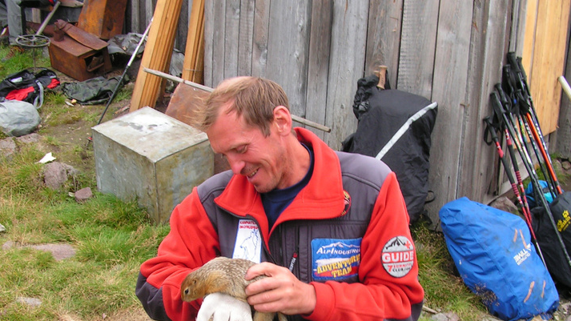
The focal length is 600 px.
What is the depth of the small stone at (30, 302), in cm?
389.3
